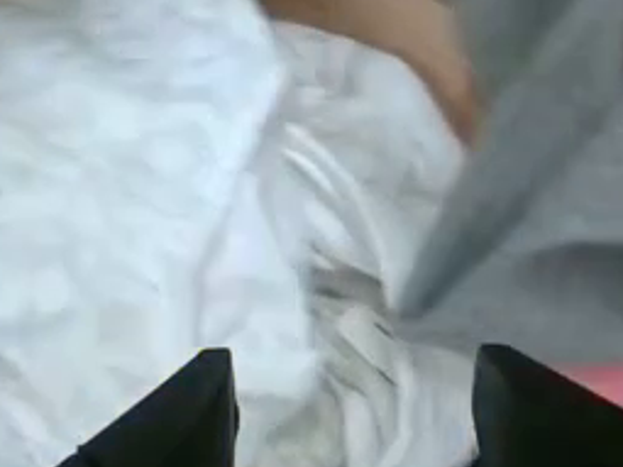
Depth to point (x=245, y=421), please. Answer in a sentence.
Seen from the camera, point (x=245, y=421) lies at a depth of 25.6 cm.
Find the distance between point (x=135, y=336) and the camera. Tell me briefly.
Along the camera's viewing axis, point (x=135, y=336) is 24.1 cm out.
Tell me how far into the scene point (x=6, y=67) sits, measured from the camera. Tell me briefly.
The camera's distance to point (x=6, y=67) comes out to 26.3 cm.
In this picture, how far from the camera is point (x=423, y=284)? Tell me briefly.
The depth of point (x=423, y=284) is 19.2 cm.
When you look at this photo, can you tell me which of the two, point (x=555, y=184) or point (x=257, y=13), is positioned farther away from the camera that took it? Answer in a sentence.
Comparing how far point (x=555, y=184) and point (x=257, y=13) are from the camera, the farther is point (x=257, y=13).
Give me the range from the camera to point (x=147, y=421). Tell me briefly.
The distance from the camera to point (x=147, y=421) is 8.0 cm.
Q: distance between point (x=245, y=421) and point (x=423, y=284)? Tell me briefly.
The Euclidean distance from point (x=245, y=421) to point (x=423, y=284) measures 9.4 cm.
